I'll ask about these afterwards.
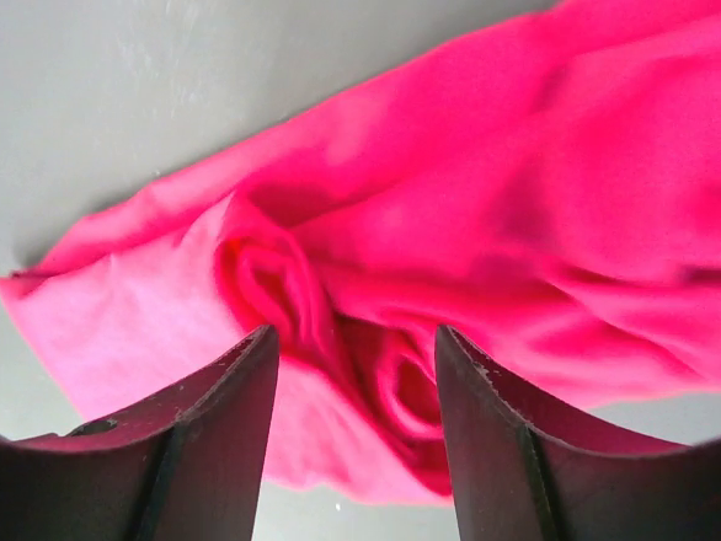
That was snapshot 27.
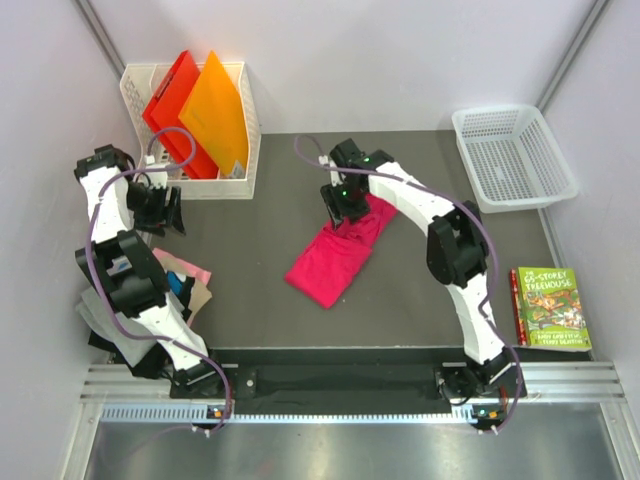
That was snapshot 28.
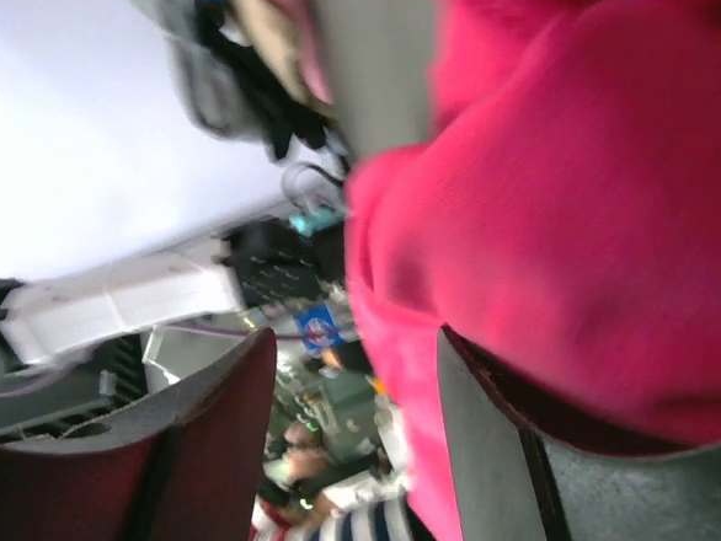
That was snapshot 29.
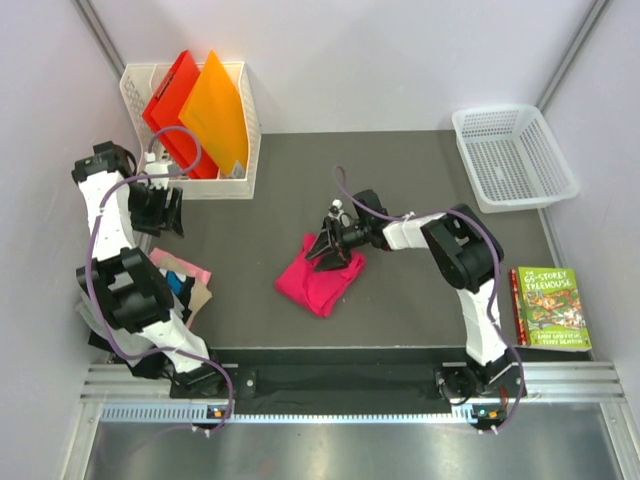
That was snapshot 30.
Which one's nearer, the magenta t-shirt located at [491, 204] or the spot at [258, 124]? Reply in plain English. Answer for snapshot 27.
Between the magenta t-shirt located at [491, 204] and the spot at [258, 124], the one closer to the camera is the magenta t-shirt located at [491, 204].
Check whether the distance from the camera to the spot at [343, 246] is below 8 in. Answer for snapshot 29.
no
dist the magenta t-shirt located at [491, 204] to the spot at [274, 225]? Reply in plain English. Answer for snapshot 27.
The actual distance between the magenta t-shirt located at [491, 204] and the spot at [274, 225] is close to 3.1 in.
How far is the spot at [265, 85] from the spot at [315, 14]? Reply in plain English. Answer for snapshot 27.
The straight-line distance between the spot at [265, 85] and the spot at [315, 14] is 1.2 in.
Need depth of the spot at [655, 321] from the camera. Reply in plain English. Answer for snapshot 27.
The estimated depth of the spot at [655, 321] from the camera is 5.8 in.
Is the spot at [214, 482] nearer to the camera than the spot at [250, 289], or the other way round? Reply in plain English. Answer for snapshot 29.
From the camera's viewpoint, the closer of the spot at [250, 289] and the spot at [214, 482] is the spot at [214, 482].
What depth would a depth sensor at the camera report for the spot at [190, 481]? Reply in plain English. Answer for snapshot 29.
The camera's distance to the spot at [190, 481] comes out to 2.9 in.
